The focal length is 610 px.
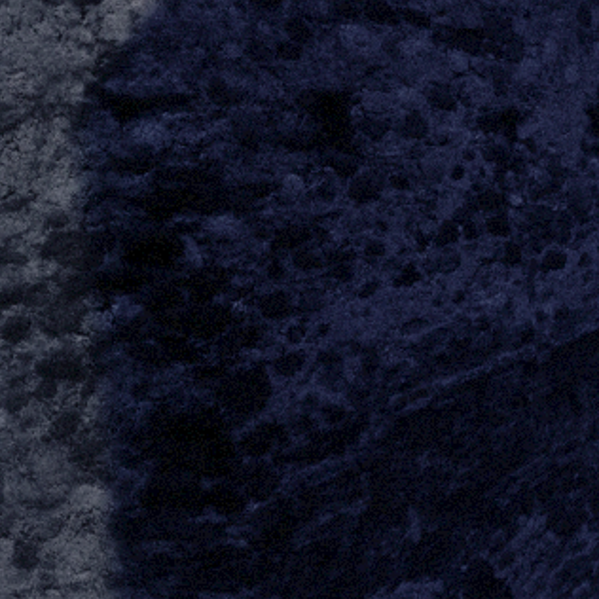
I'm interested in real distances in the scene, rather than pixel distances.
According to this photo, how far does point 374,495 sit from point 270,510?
0.63 meters

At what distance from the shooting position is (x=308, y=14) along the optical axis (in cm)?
295

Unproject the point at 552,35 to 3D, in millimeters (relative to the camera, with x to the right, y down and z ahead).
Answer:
(1599, -1690, 4038)

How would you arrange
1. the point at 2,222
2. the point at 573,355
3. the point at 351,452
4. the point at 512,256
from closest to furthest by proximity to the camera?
the point at 2,222
the point at 351,452
the point at 512,256
the point at 573,355

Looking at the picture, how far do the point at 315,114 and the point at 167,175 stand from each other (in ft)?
2.75

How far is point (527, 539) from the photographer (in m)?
3.85

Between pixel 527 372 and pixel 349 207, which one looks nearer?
pixel 349 207

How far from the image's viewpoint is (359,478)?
3074 mm

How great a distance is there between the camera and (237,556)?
270cm

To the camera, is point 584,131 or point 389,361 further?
point 584,131

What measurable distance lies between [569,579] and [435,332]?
2090 millimetres

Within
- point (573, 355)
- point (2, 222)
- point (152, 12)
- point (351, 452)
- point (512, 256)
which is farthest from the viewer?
point (573, 355)

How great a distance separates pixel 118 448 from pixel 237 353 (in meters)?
0.70

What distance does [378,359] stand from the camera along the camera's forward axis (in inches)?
124

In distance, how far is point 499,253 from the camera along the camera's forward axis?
371 centimetres

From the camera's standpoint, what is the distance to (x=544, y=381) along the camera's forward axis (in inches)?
156

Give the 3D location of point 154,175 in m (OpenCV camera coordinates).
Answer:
(-0.63, -0.53, 2.56)

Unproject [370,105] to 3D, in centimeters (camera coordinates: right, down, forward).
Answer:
(35, -99, 316)

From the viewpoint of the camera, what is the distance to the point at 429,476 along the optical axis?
335 centimetres

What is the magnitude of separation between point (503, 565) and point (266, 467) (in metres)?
1.85

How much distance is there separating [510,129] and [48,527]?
3394mm

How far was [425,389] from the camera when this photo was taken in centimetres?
335

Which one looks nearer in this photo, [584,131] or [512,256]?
[512,256]
